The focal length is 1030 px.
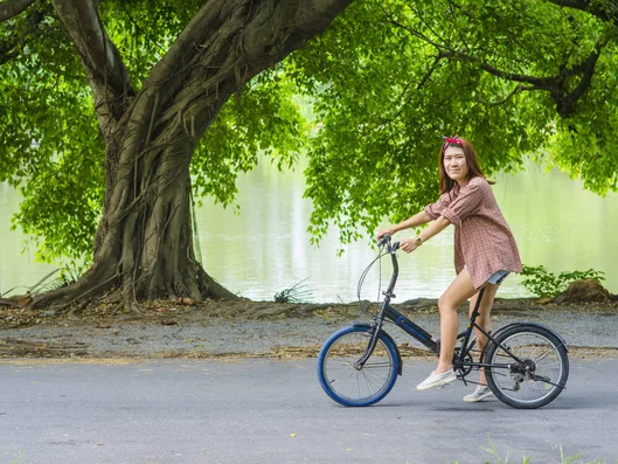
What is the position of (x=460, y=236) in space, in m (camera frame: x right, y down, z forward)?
(1.06, 0.03, 7.16)

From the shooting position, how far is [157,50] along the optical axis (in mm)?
18133

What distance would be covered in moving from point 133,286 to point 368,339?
20.3 feet

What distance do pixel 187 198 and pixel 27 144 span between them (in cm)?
632

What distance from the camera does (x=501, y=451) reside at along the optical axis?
5.97 metres

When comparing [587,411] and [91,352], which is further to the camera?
[91,352]

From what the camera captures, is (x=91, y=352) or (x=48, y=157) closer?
(x=91, y=352)

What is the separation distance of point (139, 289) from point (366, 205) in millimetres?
7560

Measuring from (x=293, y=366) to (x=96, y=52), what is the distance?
5.90 metres

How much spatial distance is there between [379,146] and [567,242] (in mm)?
14813

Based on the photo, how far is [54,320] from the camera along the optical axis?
11836 mm

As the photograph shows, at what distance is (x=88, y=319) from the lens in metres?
11.9

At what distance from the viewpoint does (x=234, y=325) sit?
11.3 meters

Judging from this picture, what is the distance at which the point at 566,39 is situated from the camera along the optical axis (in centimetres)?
1621

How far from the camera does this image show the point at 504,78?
705 inches

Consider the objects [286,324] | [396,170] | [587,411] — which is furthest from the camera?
[396,170]

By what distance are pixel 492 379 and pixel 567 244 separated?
24730mm

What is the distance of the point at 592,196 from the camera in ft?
154

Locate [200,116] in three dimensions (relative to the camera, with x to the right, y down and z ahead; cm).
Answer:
(-136, -144, 1286)

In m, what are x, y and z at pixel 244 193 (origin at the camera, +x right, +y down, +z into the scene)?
(-3.18, -1.91, 50.88)

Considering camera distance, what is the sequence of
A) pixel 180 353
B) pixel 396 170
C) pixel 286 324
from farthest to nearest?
1. pixel 396 170
2. pixel 286 324
3. pixel 180 353

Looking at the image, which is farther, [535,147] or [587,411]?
[535,147]

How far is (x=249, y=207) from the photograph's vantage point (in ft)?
142
